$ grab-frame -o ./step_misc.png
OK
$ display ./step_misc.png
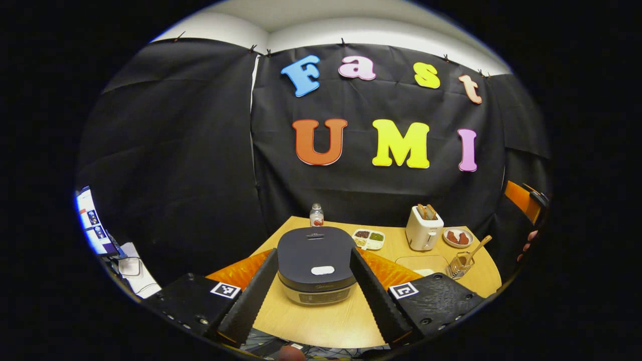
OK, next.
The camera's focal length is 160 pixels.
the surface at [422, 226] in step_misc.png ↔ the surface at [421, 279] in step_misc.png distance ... 57.7cm.
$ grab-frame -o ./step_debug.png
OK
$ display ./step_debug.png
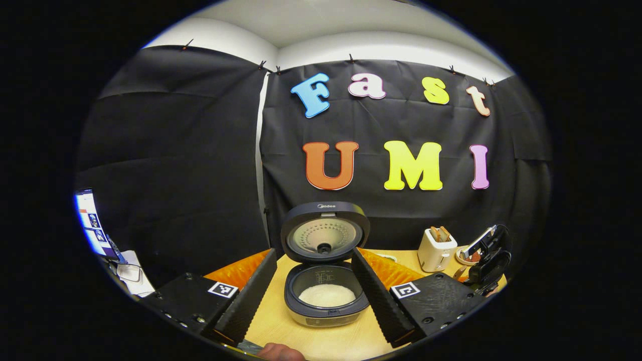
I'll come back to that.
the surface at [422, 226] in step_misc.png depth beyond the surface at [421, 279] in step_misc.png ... 45.1cm.
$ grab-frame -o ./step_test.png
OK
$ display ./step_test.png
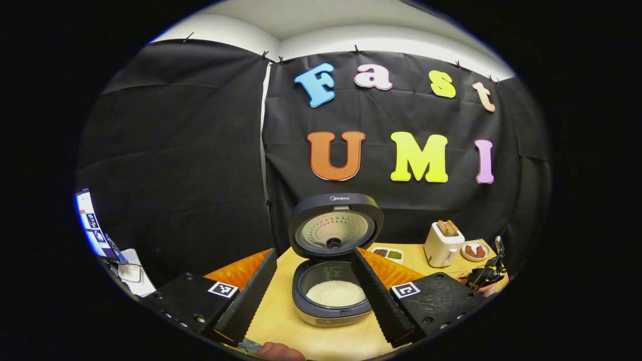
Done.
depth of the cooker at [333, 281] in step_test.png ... 40.4cm.
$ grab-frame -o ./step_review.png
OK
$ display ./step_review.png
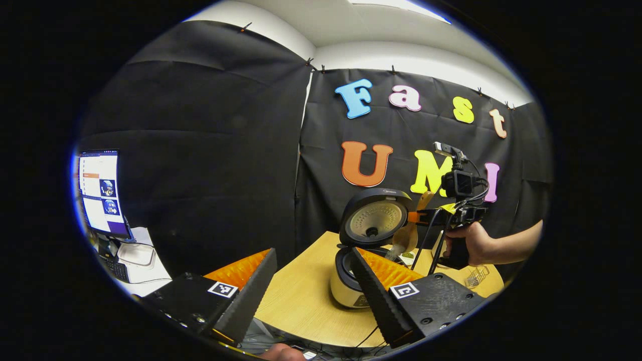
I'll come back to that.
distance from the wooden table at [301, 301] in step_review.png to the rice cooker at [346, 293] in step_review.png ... 14.9cm.
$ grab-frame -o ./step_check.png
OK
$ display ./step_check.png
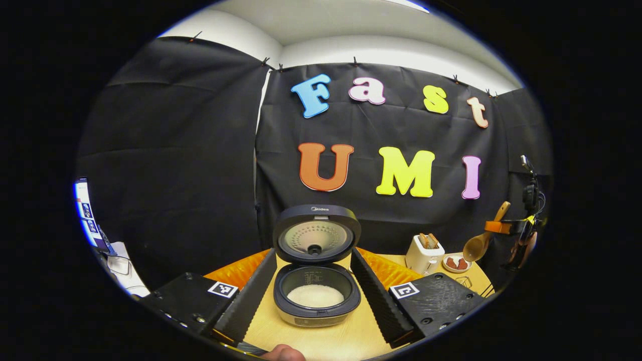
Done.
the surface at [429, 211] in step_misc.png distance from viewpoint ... 59.6cm.
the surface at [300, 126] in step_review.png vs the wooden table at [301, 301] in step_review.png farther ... The surface at [300, 126] in step_review.png.
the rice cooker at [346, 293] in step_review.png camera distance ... 31.7cm.
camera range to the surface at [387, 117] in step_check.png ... 67.4cm.
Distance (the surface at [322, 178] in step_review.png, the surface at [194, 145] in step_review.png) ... 76.7cm.
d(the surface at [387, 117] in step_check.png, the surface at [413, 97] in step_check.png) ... 22.3cm.
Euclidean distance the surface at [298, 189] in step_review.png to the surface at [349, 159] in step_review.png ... 41.0cm.
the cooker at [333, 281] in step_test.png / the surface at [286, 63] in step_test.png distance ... 140.6cm.
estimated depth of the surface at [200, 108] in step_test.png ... 53.4cm.
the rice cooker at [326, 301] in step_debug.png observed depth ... 33.4cm.
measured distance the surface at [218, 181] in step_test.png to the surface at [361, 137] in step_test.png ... 79.5cm.
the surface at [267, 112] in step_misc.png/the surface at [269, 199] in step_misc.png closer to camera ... The surface at [267, 112] in step_misc.png.
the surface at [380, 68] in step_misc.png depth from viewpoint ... 68.0cm.
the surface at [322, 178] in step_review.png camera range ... 102.0cm.
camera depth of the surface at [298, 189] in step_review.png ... 108.2cm.
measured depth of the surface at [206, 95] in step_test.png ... 53.1cm.
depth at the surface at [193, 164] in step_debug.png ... 59.9cm.
